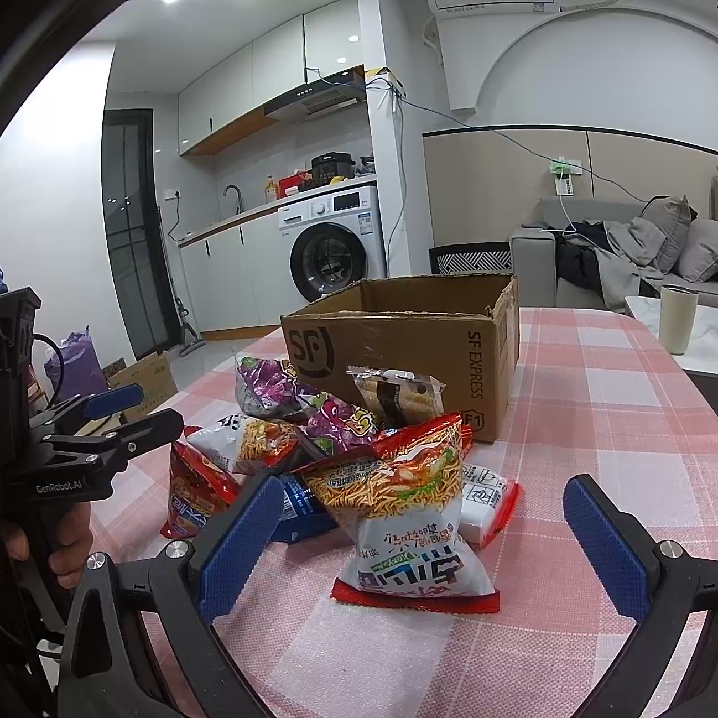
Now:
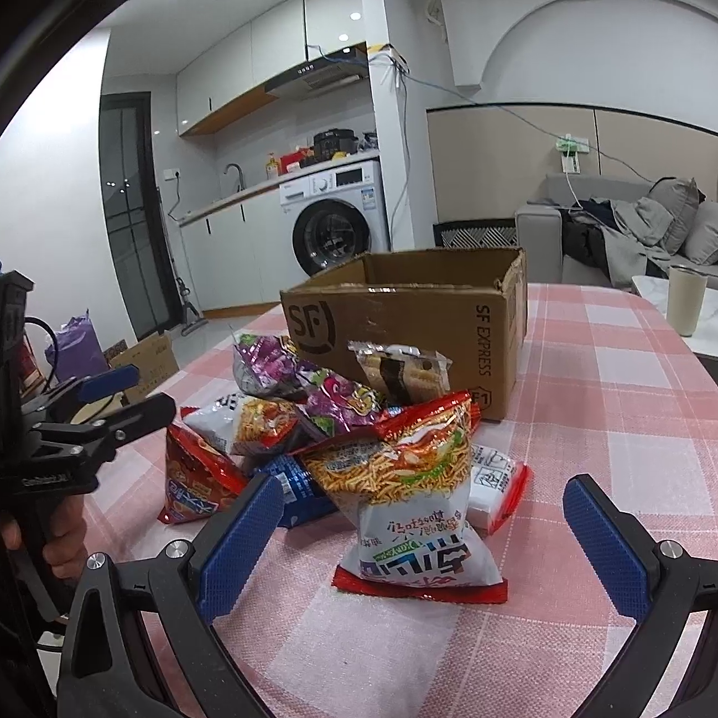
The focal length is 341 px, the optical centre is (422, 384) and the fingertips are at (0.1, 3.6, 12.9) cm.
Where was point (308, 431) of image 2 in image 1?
[308, 451]
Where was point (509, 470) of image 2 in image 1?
[500, 487]
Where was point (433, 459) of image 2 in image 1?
[426, 476]
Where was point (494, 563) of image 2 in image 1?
[487, 575]
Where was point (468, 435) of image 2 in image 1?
[459, 453]
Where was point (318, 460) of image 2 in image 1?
[318, 477]
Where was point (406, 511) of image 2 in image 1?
[402, 524]
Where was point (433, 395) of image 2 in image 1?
[428, 417]
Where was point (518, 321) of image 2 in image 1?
[509, 345]
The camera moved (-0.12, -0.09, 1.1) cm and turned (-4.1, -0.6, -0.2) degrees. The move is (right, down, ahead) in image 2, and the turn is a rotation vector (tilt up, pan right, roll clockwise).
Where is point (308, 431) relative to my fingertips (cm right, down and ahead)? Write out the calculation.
In image 1: (308, 451)
Lens distortion: small
With the camera's turn undone = (308, 451) rotated by (4.1, 0.6, 0.2) degrees = (313, 425)
Parallax in y = 425 - 431 = -6 px, too small to triangulate
Depth by eye ≈ 19.4 cm
Right of the camera ≈ -6.8 cm
Down from the camera ≈ 2.8 cm
Offset = (right, down, depth) - fingertips = (-6.8, 2.8, 19.4) - (0.1, 3.6, 12.9) = (-6.9, -0.8, 6.5) cm
Is that point where the fingertips would close? no
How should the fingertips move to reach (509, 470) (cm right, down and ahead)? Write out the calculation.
In image 1: (500, 487)
Lens distortion: small
With the camera's turn undone = (500, 487) rotated by (4.1, 0.6, 0.2) degrees = (502, 461)
Parallax in y = 461 - 470 = -9 px, too small to triangulate
Depth by eye ≈ 18.6 cm
Right of the camera ≈ 4.9 cm
Down from the camera ≈ 4.9 cm
Offset = (right, down, depth) - fingertips = (4.9, 4.9, 18.6) - (0.1, 3.6, 12.9) = (4.8, 1.3, 5.7) cm
Is that point where the fingertips would close? no
